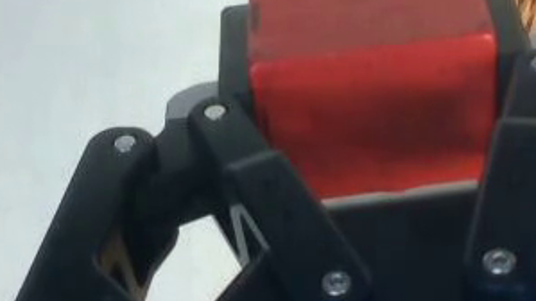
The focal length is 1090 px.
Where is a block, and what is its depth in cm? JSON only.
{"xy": [373, 60], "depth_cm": 18.2}
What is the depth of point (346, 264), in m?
0.137
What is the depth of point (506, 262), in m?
0.131
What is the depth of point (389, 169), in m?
0.196
